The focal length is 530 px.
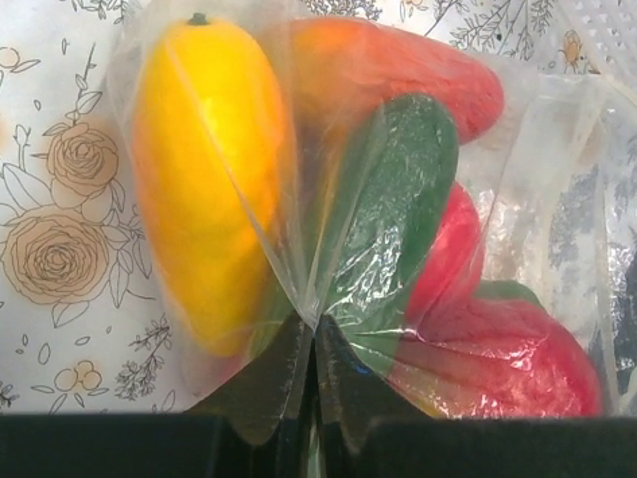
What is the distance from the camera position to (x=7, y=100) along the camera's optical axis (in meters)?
0.198

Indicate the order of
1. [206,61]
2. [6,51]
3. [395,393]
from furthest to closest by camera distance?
[6,51] > [206,61] > [395,393]

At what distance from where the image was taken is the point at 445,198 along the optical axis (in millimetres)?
189

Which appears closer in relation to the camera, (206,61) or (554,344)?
(206,61)

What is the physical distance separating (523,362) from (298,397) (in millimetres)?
143

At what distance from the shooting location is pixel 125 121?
209 millimetres

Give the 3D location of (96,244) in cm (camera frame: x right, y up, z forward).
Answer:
(-9.2, -0.2, 21.7)

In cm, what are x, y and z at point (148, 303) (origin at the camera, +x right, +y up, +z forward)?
(-7.4, -2.8, 23.0)

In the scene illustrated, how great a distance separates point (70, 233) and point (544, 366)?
0.641 feet

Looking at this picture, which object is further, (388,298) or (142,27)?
(142,27)

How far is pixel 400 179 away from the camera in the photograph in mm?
178

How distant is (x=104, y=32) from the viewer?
0.694 feet

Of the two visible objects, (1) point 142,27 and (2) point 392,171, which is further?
(1) point 142,27

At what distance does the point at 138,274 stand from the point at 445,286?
12.9 centimetres

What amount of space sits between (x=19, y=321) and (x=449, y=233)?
172mm

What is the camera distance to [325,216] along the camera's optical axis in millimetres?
170

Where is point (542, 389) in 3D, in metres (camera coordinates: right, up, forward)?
(0.086, -0.058, 0.199)

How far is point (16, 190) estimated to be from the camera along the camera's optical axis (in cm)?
20.2

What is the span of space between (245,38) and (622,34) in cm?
25.7

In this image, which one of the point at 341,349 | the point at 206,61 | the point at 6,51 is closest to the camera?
the point at 341,349

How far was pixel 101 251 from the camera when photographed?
0.717 ft

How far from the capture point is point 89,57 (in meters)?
0.210

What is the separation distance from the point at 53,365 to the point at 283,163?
5.10 inches
